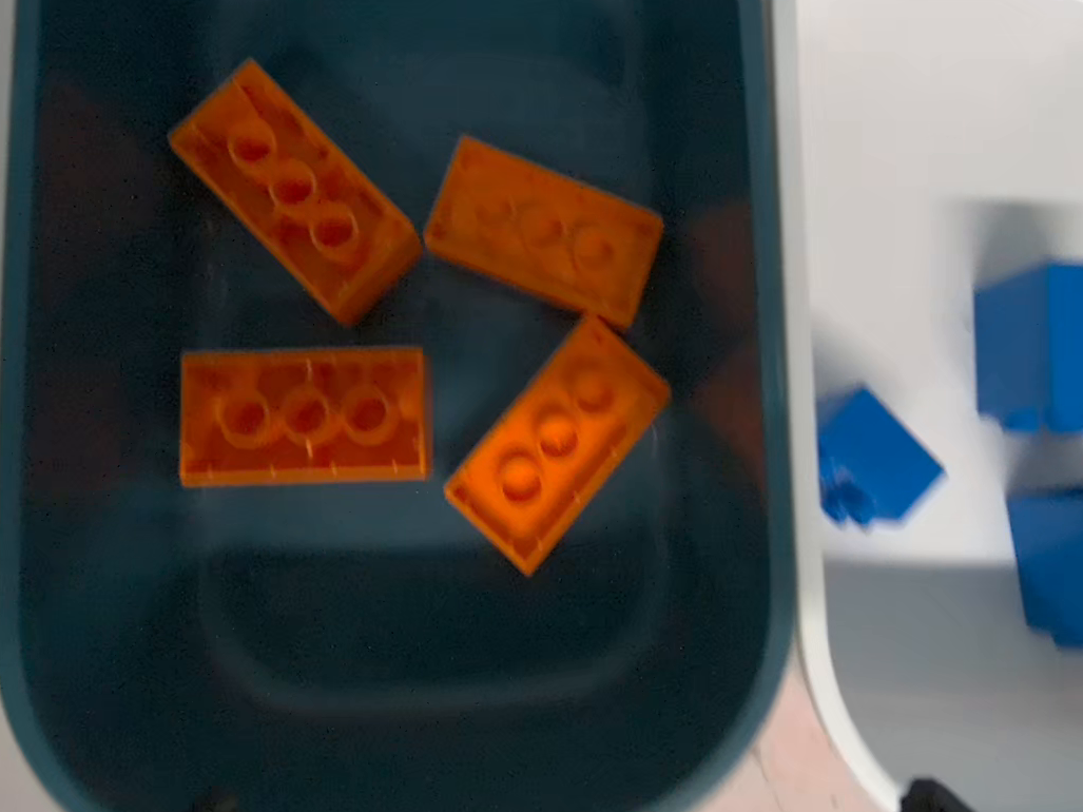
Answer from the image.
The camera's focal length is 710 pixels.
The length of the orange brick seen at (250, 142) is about 6.9 cm.
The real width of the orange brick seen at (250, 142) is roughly 3.2 cm.
